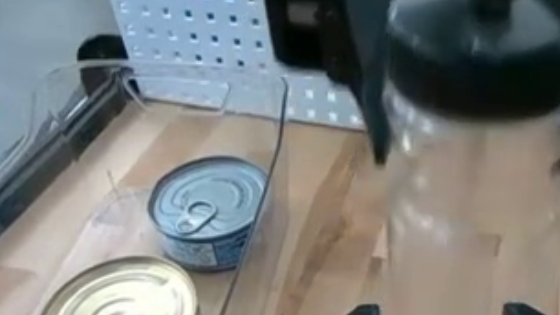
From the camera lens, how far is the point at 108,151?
0.542 meters

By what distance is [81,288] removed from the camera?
35.9cm

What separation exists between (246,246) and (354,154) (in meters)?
0.146

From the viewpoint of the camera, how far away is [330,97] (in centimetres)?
51.8

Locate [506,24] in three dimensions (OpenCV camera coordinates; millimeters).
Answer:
(63, -38, 163)

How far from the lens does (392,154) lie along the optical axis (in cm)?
20.4

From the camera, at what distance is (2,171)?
1.667ft

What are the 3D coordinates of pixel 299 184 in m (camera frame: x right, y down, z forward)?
(0.017, 0.022, 0.481)

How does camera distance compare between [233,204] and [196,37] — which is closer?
[233,204]

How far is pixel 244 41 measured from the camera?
1.701 ft

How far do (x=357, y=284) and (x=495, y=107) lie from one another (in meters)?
0.248

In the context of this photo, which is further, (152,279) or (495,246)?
(152,279)

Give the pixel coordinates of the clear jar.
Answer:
[469, 282]

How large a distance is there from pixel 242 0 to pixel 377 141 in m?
0.315

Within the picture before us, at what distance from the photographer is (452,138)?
0.586 feet

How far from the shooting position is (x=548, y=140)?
0.173 meters

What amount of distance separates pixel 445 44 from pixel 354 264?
26.4 cm

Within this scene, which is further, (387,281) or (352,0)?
(387,281)
